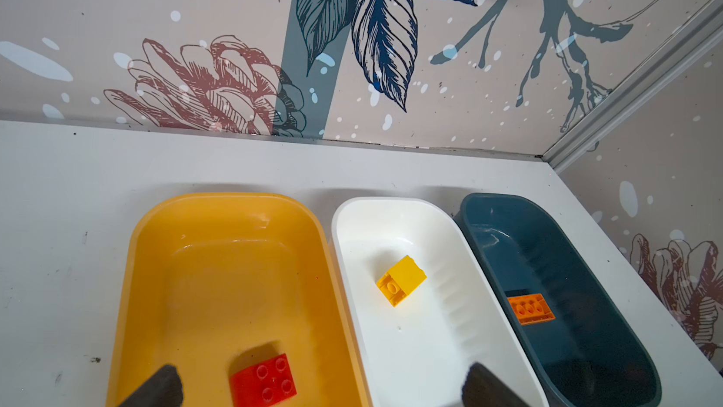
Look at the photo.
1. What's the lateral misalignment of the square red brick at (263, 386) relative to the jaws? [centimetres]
left 4.5cm
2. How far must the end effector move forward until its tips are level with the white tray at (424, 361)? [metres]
0.143m
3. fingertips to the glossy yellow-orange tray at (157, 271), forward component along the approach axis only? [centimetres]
15.3cm
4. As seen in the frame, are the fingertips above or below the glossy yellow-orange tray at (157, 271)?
below
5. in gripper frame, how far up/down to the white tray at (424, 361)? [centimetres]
down 18.2cm
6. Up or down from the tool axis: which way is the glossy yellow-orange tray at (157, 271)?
down
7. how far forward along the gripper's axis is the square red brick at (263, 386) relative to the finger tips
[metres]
0.087m
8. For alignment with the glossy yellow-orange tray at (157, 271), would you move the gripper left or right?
left
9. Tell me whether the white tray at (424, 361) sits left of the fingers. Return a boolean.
false
